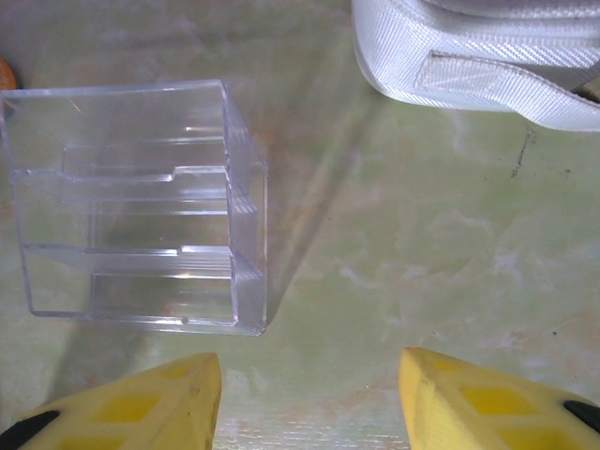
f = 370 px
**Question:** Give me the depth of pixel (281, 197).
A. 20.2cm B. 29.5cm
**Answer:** A

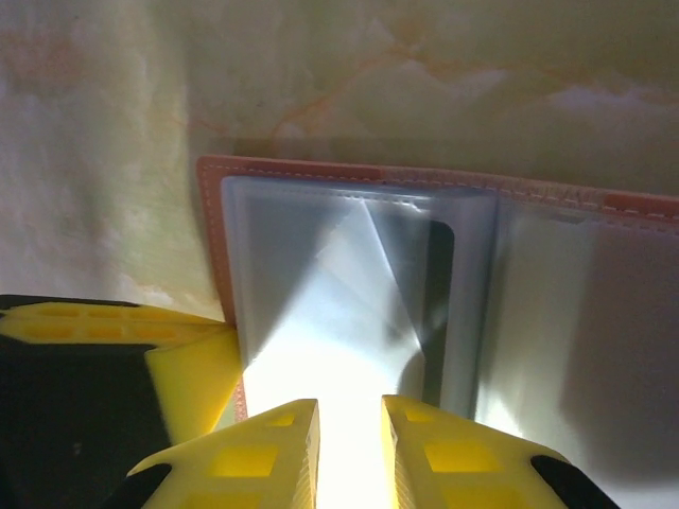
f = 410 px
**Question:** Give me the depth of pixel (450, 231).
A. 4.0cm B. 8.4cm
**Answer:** B

